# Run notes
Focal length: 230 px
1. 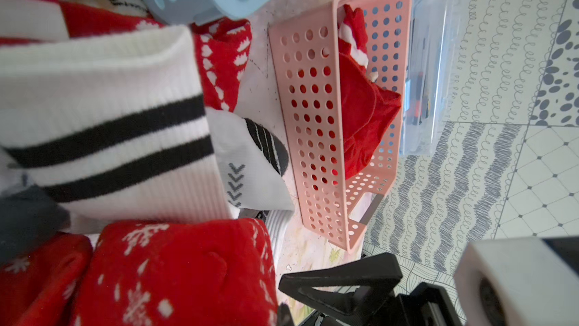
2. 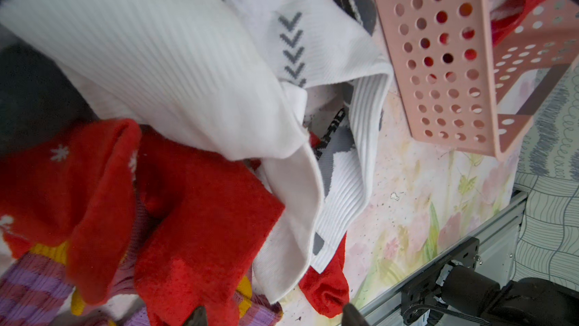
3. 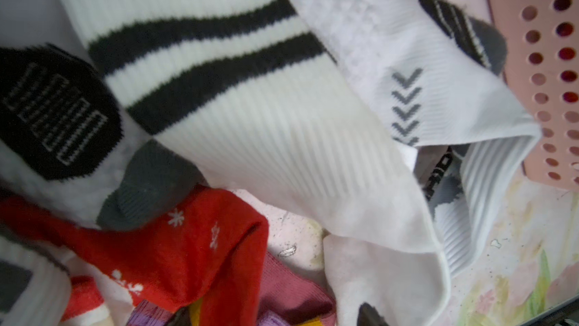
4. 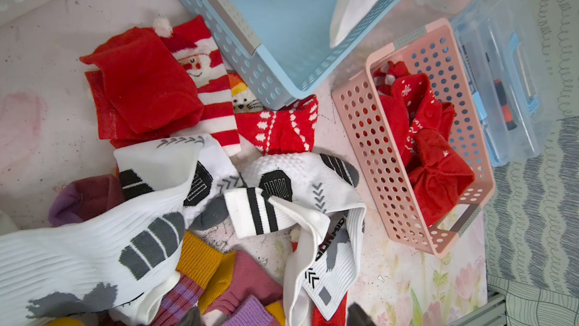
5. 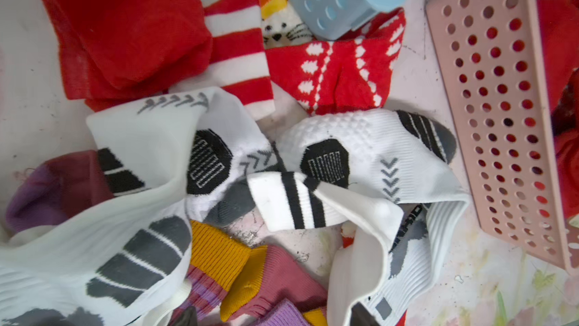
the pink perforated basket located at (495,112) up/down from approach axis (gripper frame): Up: 5.0 centimeters
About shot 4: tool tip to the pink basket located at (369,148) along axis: 27.4 centimeters
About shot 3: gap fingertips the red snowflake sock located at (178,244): 6.3 centimeters
